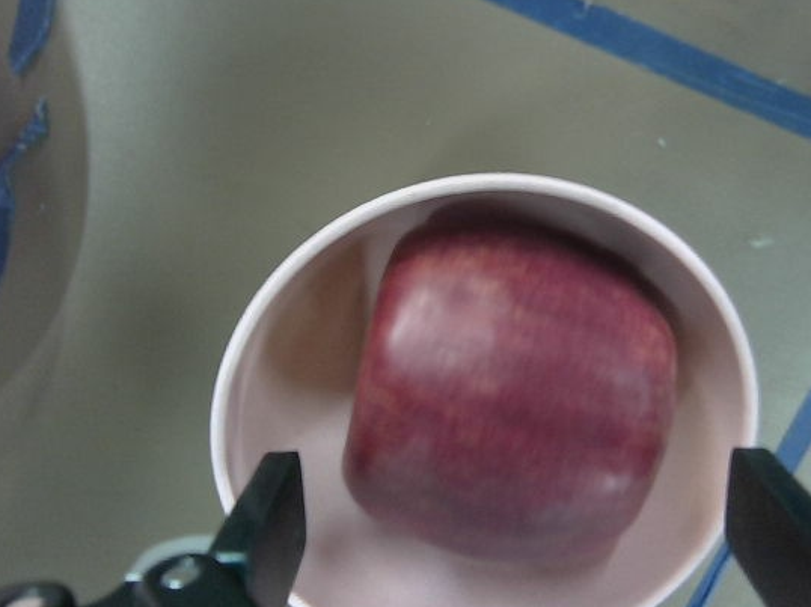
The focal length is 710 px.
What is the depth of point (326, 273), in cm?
16.4
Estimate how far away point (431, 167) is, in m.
0.190
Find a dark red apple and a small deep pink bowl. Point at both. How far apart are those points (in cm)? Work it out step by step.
Dark red apple: at (514, 407), depth ~ 13.8 cm
Small deep pink bowl: at (413, 603), depth ~ 18.1 cm
Difference in the image plane ~ 6.1 cm
Depth difference = 18.1 - 13.8 = 4.3 cm
Straight-line distance = sqrt(difference in the image plane**2 + depth difference**2) = sqrt(6.1**2 + 4.3**2) = 7.5 cm
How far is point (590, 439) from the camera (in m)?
0.141
